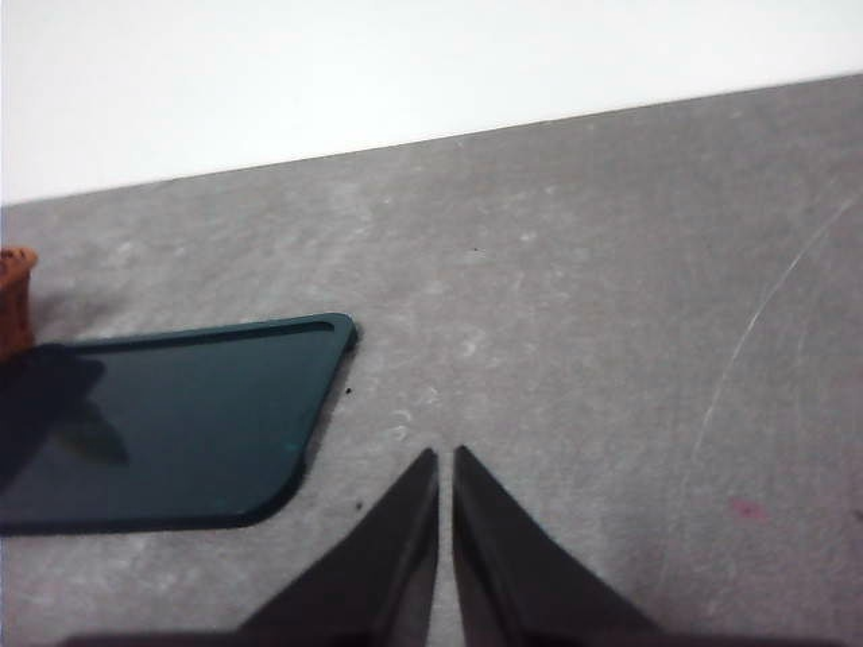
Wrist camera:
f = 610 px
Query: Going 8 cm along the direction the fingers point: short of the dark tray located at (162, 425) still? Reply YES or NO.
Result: YES
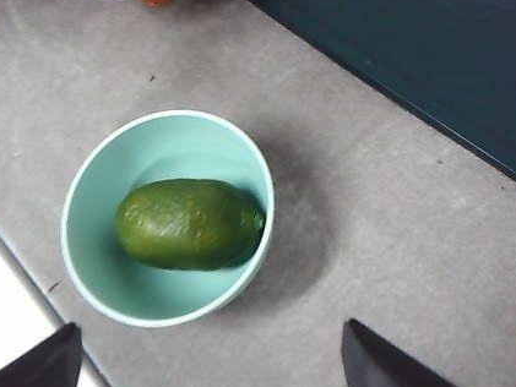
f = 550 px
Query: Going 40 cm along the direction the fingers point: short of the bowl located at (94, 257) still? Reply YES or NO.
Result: NO
